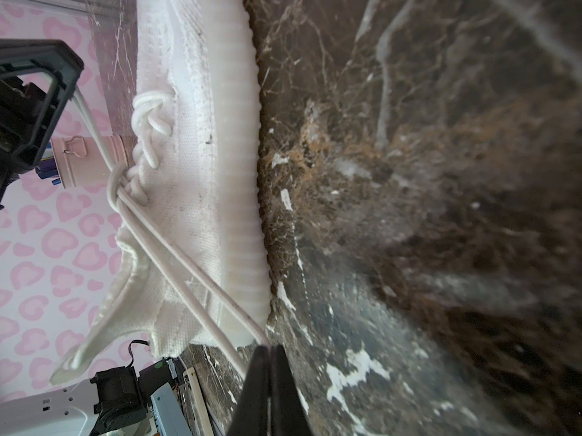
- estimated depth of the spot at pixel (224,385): 27.9cm
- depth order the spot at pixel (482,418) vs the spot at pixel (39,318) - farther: the spot at pixel (39,318)
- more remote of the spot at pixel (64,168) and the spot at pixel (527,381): the spot at pixel (64,168)
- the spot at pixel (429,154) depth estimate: 7.8cm
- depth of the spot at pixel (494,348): 7.6cm
